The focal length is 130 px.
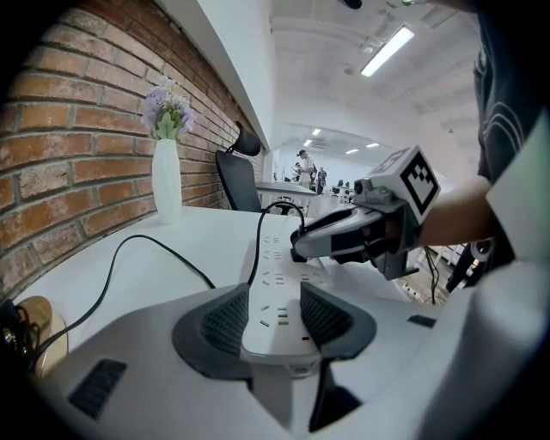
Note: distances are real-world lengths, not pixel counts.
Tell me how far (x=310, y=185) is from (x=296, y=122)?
1632 mm

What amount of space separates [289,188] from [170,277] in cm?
146.0

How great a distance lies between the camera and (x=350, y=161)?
12.611 feet

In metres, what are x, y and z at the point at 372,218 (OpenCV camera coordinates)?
(0.100, -0.002, 0.115)

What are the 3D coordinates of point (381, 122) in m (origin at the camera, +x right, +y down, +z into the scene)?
(2.573, -2.370, 2.160)

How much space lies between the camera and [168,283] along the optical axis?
0.13 m

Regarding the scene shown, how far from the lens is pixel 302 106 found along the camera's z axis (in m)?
2.27

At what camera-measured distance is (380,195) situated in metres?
0.13

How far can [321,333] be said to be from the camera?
0.07 metres

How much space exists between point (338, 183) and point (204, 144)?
4.54 metres

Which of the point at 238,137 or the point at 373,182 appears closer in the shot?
the point at 373,182

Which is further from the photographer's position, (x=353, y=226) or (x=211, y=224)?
(x=211, y=224)

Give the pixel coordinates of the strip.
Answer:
(275,263)

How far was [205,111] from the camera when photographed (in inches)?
19.75

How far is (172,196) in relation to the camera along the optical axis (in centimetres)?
27.2

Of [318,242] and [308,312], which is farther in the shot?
[318,242]

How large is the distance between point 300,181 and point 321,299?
355.2cm

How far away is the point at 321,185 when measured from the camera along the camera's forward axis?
4245mm
